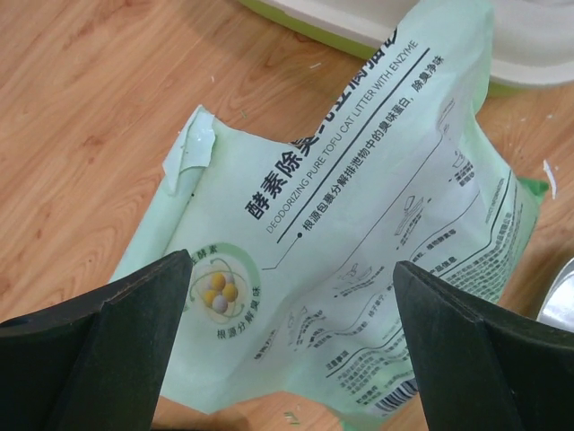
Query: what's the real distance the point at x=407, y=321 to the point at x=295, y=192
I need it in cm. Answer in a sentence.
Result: Taking depth into account, the point at x=407, y=321 and the point at x=295, y=192 are 7.8 centimeters apart.
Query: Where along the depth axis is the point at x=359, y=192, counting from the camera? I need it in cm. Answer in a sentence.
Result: The point at x=359, y=192 has a depth from the camera of 16.4 centimeters.
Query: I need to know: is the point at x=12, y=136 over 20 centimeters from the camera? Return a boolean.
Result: true
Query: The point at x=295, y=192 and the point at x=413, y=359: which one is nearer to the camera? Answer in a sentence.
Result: Checking the point at x=295, y=192 against the point at x=413, y=359, the one with less depth is the point at x=413, y=359.
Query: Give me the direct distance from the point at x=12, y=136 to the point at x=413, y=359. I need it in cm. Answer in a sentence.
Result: A straight line from the point at x=12, y=136 to the point at x=413, y=359 would be 47.1 centimeters long.
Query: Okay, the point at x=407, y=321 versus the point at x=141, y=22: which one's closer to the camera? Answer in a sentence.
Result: Comparing the point at x=407, y=321 and the point at x=141, y=22, the smaller distance from the camera belongs to the point at x=407, y=321.
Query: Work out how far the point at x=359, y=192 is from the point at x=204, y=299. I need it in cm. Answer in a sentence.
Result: Taking depth into account, the point at x=359, y=192 and the point at x=204, y=299 are 9.5 centimeters apart.
